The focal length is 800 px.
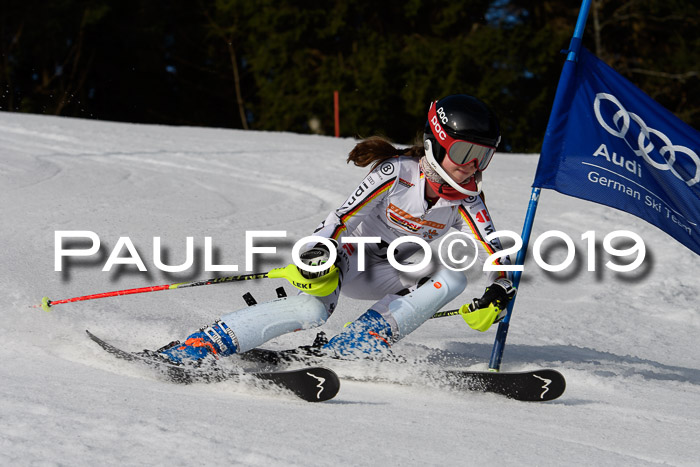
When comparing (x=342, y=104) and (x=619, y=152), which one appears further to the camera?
(x=342, y=104)

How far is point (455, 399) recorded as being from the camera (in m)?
3.51

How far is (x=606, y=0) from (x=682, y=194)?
21.3 meters

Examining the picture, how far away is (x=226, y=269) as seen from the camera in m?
6.56

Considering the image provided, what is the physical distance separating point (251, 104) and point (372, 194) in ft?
76.9

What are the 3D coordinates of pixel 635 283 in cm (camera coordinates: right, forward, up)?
(245, 690, -43)

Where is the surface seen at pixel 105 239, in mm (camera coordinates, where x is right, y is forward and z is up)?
(-2113, 6957, -52)

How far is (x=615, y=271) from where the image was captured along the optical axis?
7.25 meters

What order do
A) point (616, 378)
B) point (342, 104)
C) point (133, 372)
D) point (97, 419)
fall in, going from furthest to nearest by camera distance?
point (342, 104) → point (616, 378) → point (133, 372) → point (97, 419)

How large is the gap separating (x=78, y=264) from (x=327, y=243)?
3.21 m

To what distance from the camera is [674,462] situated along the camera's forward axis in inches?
111

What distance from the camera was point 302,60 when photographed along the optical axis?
80.1ft

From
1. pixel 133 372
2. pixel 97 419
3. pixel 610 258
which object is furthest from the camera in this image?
pixel 610 258

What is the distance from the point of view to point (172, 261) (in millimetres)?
6652

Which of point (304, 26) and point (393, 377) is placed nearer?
point (393, 377)

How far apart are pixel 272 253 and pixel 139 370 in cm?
384

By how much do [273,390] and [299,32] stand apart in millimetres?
22028

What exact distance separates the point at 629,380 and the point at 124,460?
2.89 m

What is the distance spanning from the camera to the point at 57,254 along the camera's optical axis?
612 cm

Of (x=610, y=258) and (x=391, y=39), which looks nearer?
(x=610, y=258)

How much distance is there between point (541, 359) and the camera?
471cm

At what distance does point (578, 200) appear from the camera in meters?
9.55

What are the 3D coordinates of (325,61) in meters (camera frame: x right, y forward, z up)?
(-0.72, 23.80, 5.09)
